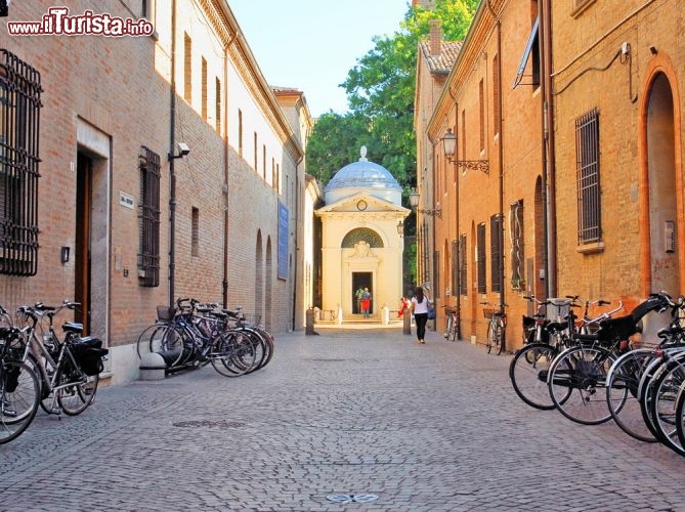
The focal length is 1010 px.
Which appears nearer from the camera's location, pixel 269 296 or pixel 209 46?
pixel 209 46

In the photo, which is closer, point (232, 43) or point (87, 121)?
point (87, 121)

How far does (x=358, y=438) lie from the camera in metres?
8.40

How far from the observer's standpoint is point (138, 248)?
1522 centimetres

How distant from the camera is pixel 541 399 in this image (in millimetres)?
10234

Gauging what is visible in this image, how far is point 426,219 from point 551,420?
32.5 meters

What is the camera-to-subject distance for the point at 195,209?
19.8m

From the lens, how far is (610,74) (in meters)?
13.0

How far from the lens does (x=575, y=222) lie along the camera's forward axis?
575 inches

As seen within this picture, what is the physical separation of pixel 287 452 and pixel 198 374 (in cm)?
811

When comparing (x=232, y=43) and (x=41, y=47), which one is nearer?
(x=41, y=47)

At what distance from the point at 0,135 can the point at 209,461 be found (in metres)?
4.28

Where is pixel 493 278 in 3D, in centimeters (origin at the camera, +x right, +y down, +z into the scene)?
(347, 51, 2323)

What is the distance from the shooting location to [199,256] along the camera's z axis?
66.0ft

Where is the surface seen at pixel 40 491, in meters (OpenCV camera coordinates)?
(-1.82, 1.42, 6.08)

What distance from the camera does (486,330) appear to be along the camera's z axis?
23906 mm

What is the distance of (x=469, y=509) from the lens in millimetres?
5559

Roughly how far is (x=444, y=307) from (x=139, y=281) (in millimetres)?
18699

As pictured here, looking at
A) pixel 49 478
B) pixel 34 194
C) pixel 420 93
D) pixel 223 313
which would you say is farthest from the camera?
pixel 420 93

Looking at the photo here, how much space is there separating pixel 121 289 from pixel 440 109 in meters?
21.0

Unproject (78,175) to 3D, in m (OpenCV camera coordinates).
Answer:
(-3.51, -1.07, 13.40)

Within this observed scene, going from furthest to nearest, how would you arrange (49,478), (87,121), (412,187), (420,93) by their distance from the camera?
(412,187)
(420,93)
(87,121)
(49,478)

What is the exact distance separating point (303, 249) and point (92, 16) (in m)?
36.3
